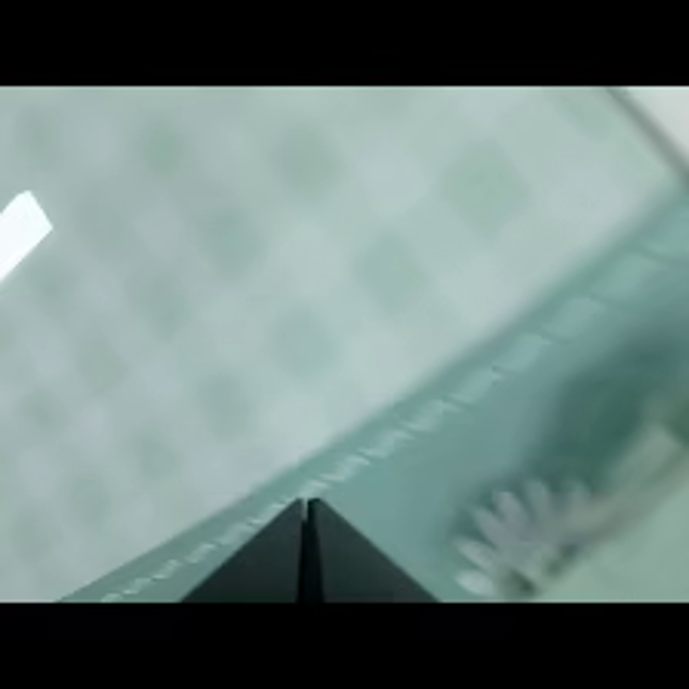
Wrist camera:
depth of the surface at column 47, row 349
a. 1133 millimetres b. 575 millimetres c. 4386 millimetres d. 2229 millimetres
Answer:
b
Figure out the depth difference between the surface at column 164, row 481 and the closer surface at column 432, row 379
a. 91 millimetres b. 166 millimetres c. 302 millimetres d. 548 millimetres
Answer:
a
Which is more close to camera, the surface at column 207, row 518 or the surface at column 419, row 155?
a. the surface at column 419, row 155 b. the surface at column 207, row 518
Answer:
a
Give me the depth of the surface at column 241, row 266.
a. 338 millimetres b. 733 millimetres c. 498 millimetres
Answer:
c
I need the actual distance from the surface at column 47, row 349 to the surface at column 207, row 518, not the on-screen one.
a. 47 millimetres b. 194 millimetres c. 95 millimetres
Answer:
b
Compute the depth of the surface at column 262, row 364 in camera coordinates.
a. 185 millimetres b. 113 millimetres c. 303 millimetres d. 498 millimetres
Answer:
d
